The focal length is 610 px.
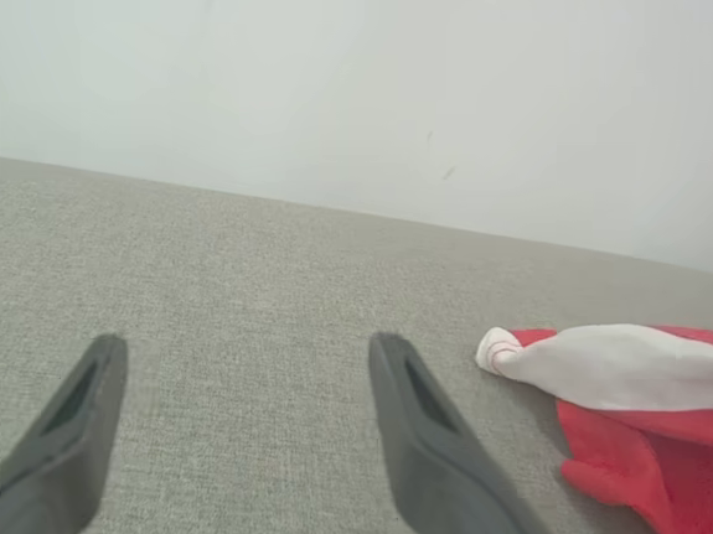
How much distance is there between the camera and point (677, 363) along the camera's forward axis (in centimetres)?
25.5

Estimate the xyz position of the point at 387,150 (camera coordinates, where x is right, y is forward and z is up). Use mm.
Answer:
(28, 652, 119)

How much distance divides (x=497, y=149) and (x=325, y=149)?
178mm

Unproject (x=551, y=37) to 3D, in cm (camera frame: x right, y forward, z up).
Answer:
(17.8, 63.5, 21.5)

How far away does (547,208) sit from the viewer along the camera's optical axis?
71.3 cm

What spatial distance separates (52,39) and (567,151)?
1.727 ft

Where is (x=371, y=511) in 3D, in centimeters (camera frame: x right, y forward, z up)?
(0.6, 22.0, -9.0)

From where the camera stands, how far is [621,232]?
2.431ft

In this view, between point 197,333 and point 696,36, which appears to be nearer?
point 197,333

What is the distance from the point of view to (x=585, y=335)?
0.279m

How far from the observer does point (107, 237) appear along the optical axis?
0.342 meters

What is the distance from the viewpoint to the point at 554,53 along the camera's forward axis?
0.641 metres

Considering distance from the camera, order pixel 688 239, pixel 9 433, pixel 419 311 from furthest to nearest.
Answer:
pixel 688 239 > pixel 419 311 > pixel 9 433

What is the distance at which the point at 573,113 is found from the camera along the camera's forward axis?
0.671m

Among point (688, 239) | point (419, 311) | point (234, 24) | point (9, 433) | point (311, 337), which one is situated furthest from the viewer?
point (688, 239)

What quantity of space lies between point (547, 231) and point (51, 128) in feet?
1.781

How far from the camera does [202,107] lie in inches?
23.62

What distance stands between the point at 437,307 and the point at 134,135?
1.292 ft

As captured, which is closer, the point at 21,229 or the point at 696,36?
the point at 21,229

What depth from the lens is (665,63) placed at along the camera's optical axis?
0.665m

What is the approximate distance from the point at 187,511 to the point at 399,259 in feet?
0.807

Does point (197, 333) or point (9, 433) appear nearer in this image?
point (9, 433)

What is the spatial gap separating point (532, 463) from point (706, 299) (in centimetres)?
29.4
